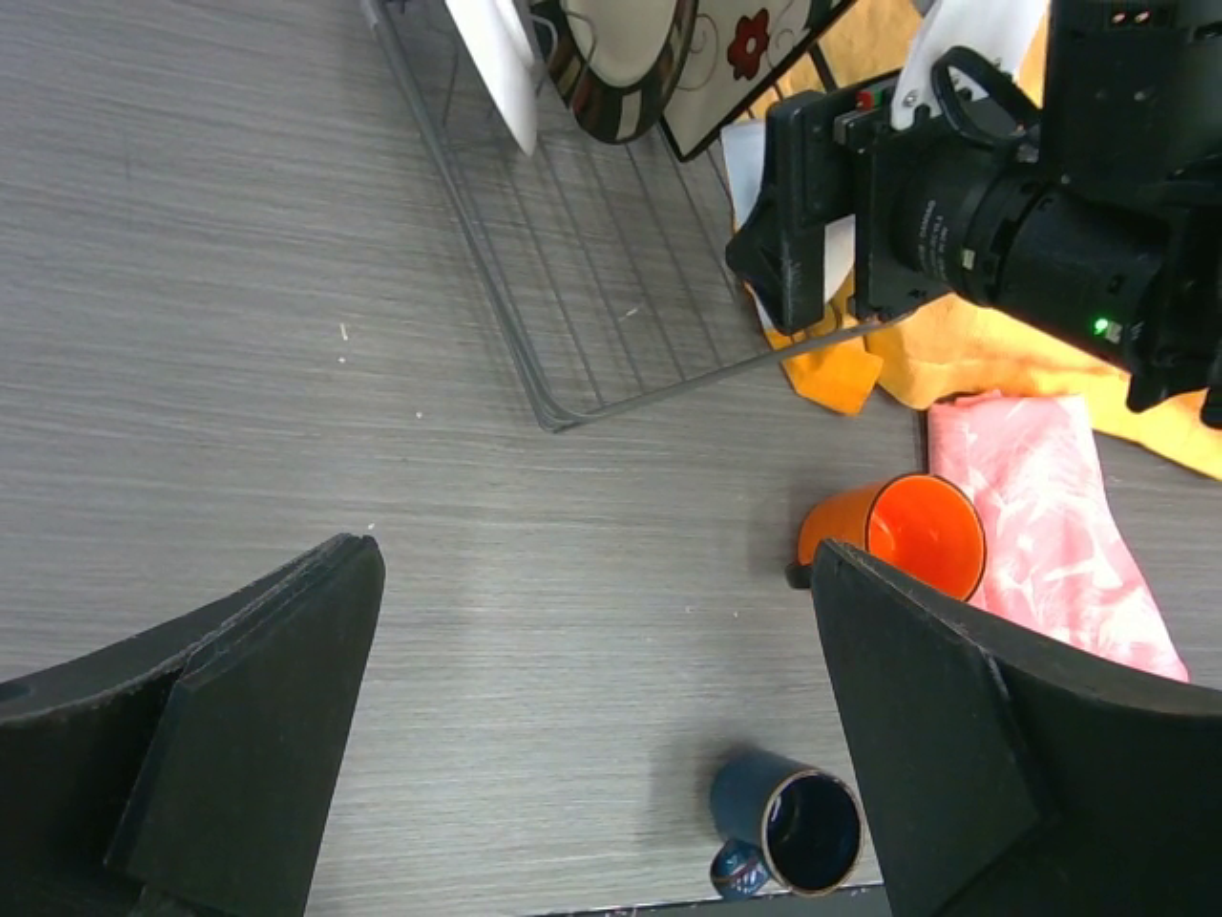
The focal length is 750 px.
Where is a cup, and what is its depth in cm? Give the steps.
Location: (919, 524)
Edge pixels: (802, 526), (985, 540)
Apparent size = √((985 − 802)² + (540 − 526)²) = 184 px
True size ≈ 11.2 cm
Depth = focal length × true size / apparent size = 750 × 11.2 / 184 = 45.7 cm
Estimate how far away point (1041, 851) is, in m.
0.074
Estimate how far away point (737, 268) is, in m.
0.384
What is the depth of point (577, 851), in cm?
43.6
